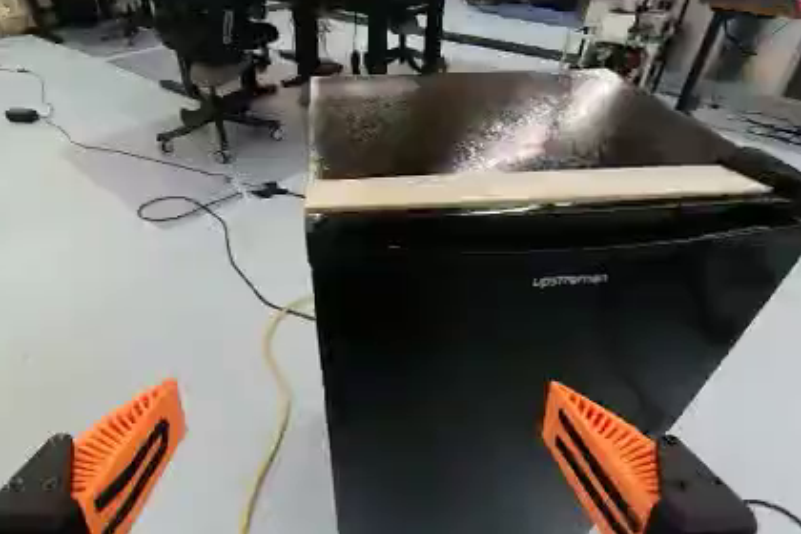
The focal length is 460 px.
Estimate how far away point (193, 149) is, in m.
2.438
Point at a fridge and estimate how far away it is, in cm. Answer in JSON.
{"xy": [498, 395], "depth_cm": 52.7}
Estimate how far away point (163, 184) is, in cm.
212.8
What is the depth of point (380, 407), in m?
0.528
